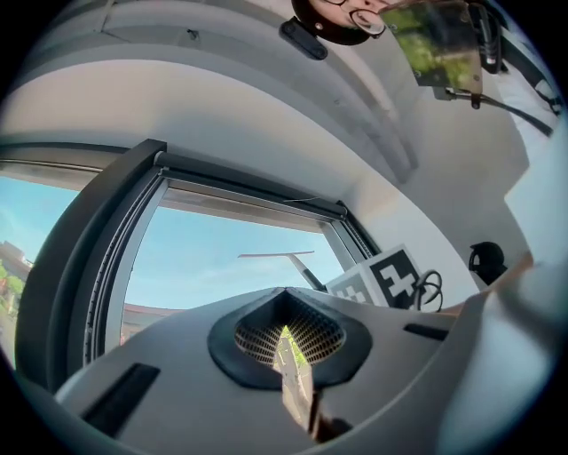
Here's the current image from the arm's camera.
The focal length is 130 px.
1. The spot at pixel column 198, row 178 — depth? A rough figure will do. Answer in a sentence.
The depth is 12 inches.
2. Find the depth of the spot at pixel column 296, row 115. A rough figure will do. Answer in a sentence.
That's 14 inches.
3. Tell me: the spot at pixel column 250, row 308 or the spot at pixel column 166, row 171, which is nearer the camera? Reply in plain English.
The spot at pixel column 250, row 308, by the look of it.
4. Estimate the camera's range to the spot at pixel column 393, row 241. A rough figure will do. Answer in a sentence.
The depth is 19 inches.
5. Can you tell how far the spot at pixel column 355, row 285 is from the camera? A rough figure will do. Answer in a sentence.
Its depth is about 4 inches.
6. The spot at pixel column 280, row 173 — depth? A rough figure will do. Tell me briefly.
21 inches.
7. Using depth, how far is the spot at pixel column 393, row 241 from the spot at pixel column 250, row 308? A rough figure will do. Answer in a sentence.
I get 26 inches.
